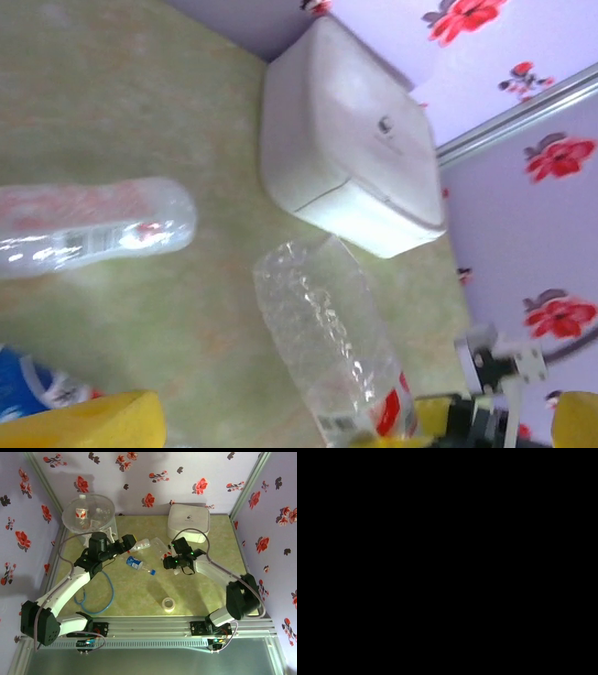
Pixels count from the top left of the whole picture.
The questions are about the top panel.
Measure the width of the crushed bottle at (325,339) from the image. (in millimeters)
Probably around 71 millimeters.

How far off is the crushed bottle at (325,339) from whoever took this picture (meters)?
Around 0.269 meters.

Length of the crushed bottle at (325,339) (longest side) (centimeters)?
Probably 13.9 centimeters.

